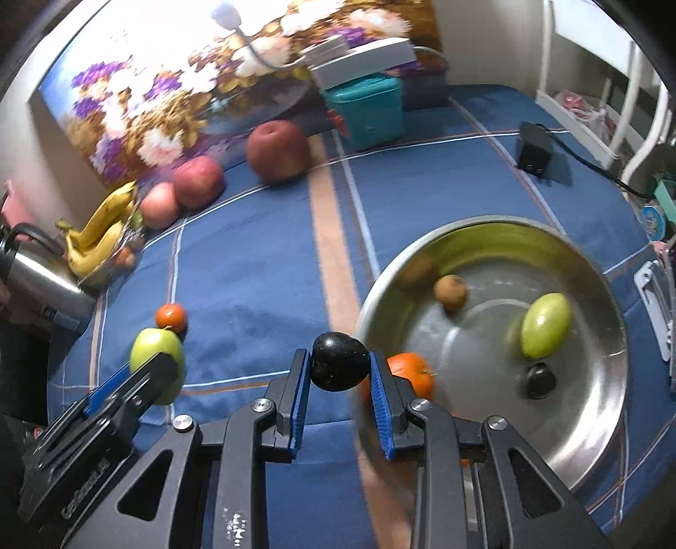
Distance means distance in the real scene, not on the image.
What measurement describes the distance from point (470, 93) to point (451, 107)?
8.3 cm

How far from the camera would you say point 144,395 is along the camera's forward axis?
0.08 metres

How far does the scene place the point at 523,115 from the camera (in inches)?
10.24

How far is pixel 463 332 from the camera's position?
0.18m

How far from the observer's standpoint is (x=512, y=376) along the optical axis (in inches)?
6.16

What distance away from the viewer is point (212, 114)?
27.1 cm

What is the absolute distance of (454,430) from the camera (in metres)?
0.06

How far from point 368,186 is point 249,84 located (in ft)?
0.72

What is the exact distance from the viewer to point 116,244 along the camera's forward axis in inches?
10.74

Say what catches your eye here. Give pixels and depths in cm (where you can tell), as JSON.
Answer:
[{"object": "steel bowl", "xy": [600, 270]}, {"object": "dark fruit", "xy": [540, 380], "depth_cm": 13.3}, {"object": "brown fruit", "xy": [451, 292], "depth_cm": 17.4}, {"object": "orange", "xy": [410, 372]}, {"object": "dark plum", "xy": [338, 363], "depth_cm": 10.9}]

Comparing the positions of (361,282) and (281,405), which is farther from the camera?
(361,282)

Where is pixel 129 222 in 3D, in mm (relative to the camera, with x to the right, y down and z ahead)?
(-318, -104, 293)

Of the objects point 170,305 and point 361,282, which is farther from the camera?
point 170,305

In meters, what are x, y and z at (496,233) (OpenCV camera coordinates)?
(0.129, -0.046, 0.178)

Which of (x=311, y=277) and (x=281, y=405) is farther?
(x=311, y=277)

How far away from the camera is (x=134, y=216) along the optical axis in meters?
0.31

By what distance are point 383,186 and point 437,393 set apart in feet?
0.66

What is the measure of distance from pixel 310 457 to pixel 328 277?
15.0 cm
